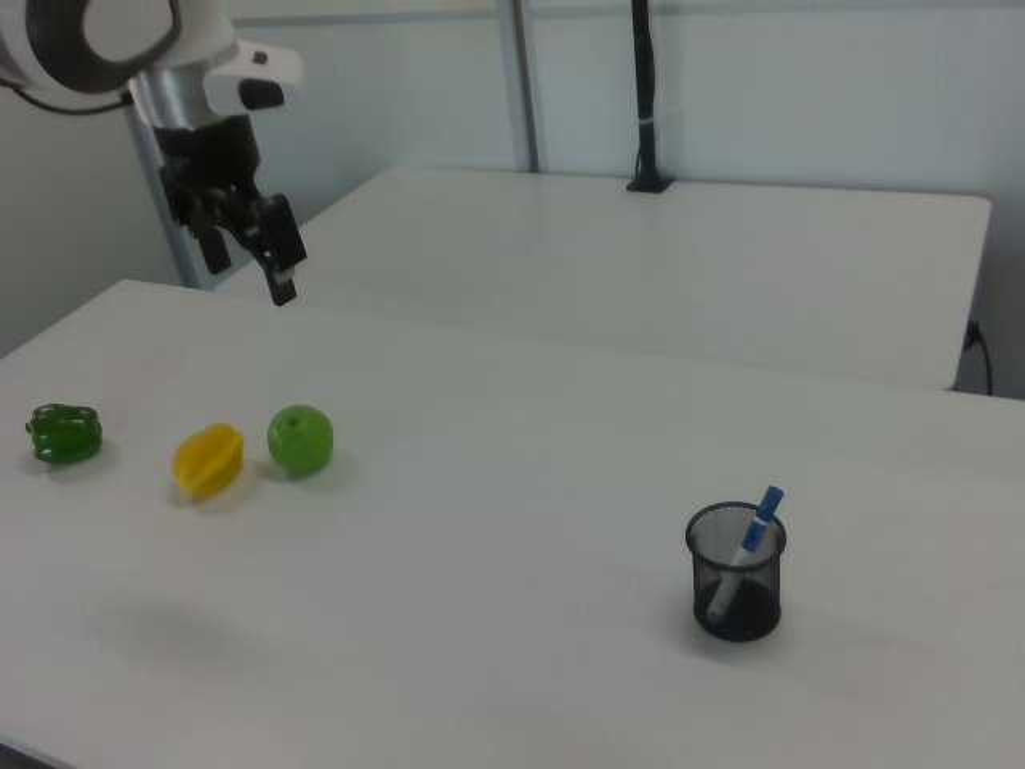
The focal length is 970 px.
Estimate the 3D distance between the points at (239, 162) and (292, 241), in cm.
7.5
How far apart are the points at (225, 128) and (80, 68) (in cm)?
14.4
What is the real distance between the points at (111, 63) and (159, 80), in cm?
8.1
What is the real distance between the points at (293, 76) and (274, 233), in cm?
12.4
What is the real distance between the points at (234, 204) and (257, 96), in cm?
9.7
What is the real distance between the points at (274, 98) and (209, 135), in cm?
6.0
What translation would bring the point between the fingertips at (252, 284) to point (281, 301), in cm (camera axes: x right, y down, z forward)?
3.4, 1.9, -3.2
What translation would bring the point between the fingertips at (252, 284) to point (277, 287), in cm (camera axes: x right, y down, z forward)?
3.3, 0.7, -4.1
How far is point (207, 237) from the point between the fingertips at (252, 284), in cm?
5.8
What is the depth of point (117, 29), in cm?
63.2
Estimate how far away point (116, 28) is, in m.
0.630
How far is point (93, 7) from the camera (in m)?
0.614
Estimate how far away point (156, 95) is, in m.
0.723
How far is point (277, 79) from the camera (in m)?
0.735
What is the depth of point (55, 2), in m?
0.603
